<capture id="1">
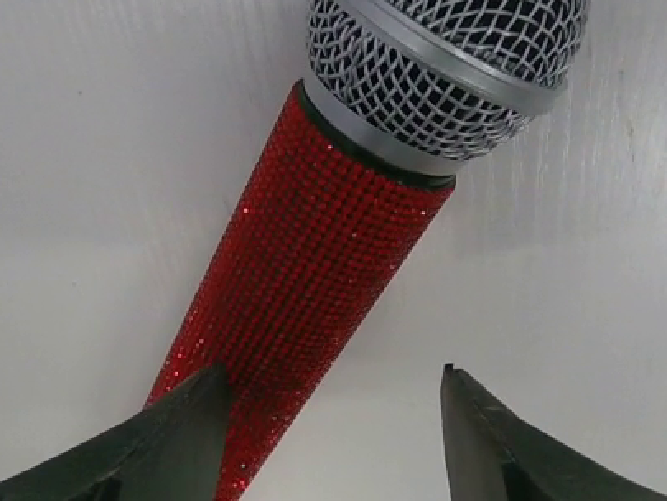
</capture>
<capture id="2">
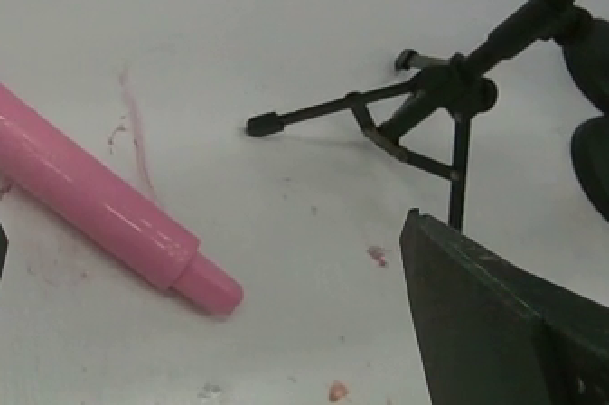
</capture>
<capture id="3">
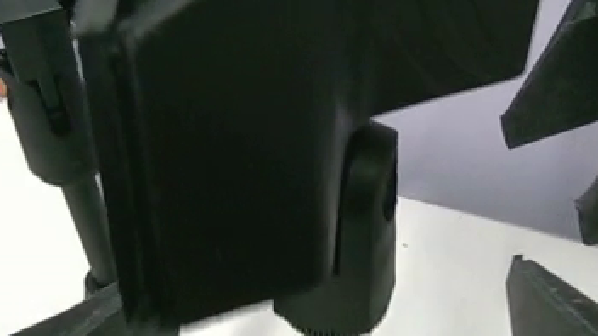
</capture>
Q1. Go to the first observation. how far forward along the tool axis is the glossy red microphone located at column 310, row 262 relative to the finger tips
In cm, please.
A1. roughly 1.0 centimetres

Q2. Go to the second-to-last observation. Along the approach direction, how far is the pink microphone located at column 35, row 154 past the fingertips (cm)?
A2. roughly 13.7 centimetres

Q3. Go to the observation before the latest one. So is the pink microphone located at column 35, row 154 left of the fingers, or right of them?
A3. left

